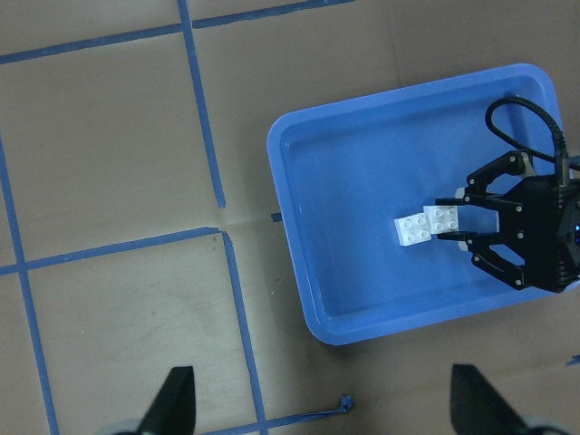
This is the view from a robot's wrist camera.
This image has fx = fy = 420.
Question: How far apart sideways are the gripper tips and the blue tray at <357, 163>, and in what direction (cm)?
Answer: Right 6.5 centimeters

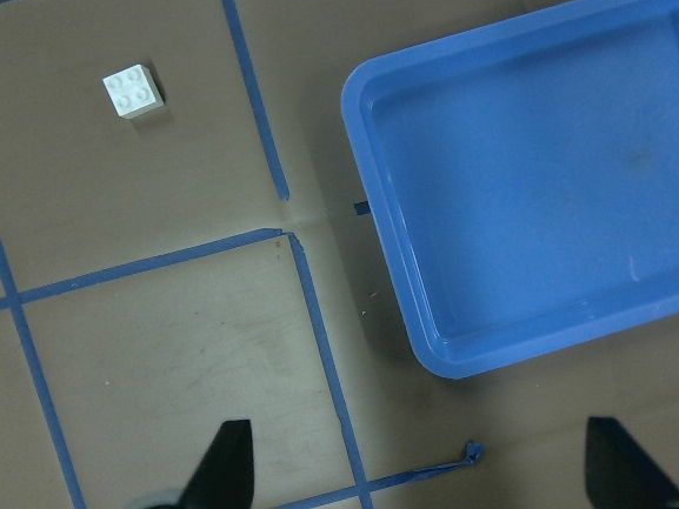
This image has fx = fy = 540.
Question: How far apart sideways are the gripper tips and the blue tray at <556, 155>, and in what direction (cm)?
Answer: Right 13.4 centimeters

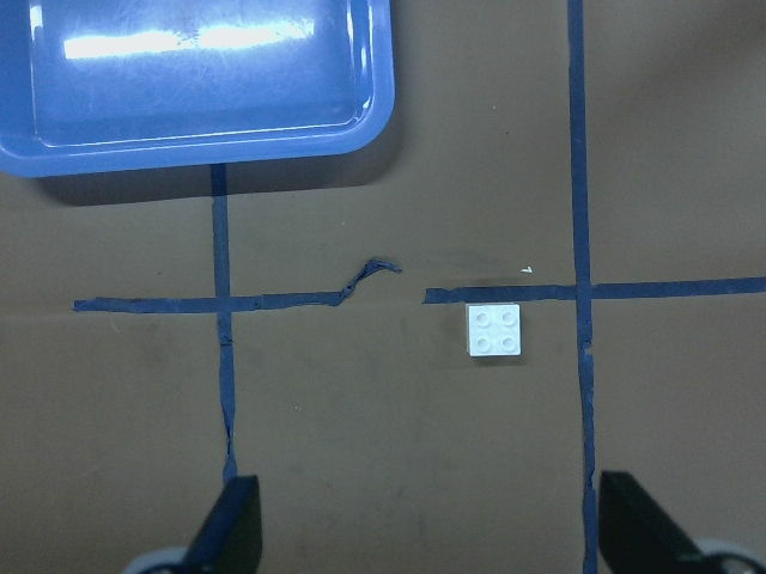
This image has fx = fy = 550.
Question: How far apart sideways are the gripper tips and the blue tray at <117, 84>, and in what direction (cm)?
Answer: Left 19.2 centimeters

